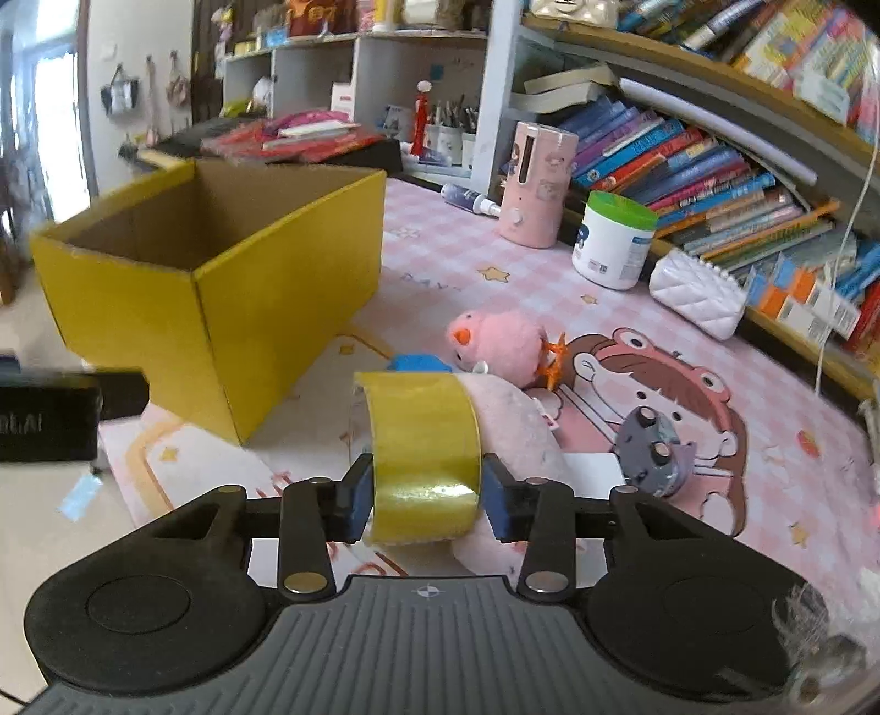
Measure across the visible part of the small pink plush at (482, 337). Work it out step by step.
Actual size ≈ 7.3 cm
Opposite edges: (447, 326), (544, 358)
Size in pixels = √((544 - 447)² + (358 - 326)²) = 102 px
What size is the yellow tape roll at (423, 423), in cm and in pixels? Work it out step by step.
Actual size ≈ 6.3 cm
Opposite edges: (413, 372), (430, 540)
Size in pixels = √((430 - 413)² + (540 - 372)²) = 169 px
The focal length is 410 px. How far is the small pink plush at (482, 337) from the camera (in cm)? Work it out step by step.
Depth = focal length · actual size / size in pixels = 410 · 7.3 / 102 = 29.3 cm
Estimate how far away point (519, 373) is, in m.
0.282
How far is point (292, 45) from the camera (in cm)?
85.5
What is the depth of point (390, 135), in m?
0.869
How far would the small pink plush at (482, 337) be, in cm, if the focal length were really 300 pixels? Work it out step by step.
Depth = focal length · actual size / size in pixels = 300 · 7.3 / 102 = 21.5 cm
